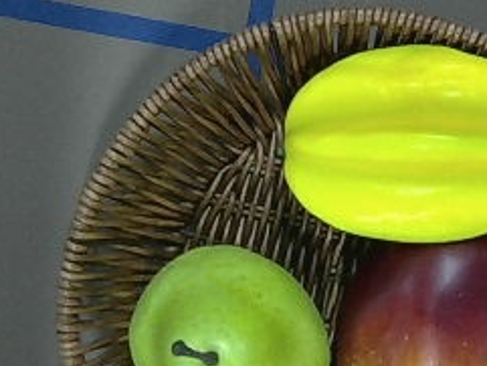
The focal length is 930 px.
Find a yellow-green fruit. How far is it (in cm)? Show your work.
Pixel: (419, 142)
Endpoints: (422, 45), (422, 241)
Span in pixels = 241 - 45 = 196 px
Actual span ≈ 7.2 cm
Depth = focal length * actual span / span in pixels = 930 * 7.2 / 196 = 34.2 cm
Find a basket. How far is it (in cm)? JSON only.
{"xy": [188, 172], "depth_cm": 38.2}
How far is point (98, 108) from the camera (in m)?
0.387
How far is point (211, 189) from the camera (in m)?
0.386
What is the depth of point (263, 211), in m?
0.387
